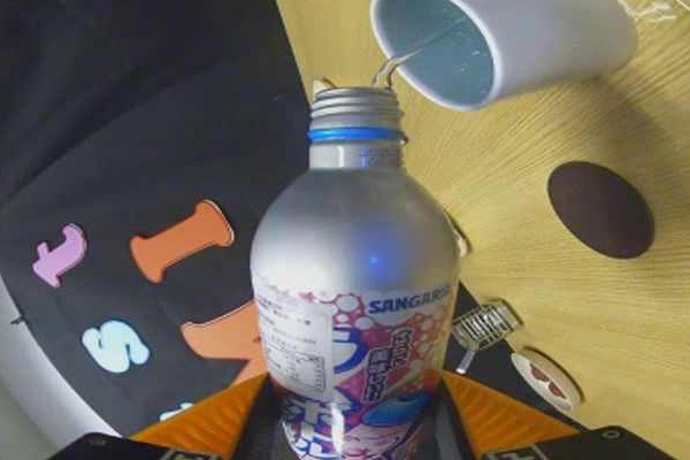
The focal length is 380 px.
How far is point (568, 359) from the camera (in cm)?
37.5
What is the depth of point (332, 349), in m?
0.10
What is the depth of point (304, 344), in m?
0.10
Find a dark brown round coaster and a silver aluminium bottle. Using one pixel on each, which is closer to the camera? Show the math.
Dark brown round coaster: pixel (599, 208), depth ≈ 18.3 cm
Silver aluminium bottle: pixel (354, 277), depth ≈ 9.1 cm
Compare the depths: 9.1 < 18.3
Closer: silver aluminium bottle
